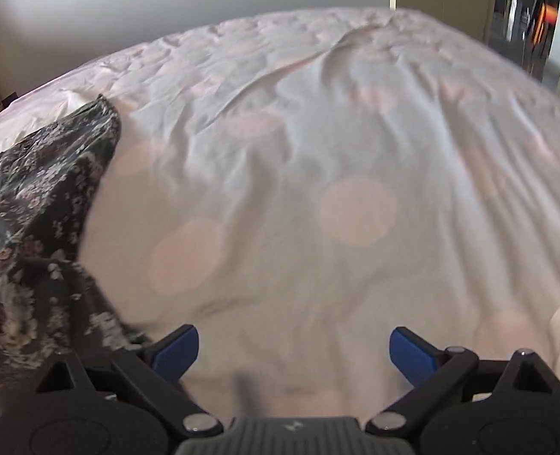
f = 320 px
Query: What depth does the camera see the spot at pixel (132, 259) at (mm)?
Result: 262 mm or so.
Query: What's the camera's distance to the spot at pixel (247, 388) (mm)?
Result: Close to 184 mm.
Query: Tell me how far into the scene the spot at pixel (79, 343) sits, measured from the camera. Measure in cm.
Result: 19.7 cm.
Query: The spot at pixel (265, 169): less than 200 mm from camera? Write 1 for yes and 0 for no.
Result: 0
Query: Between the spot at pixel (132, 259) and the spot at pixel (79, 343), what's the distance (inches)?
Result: Somewhere around 3.5 in.
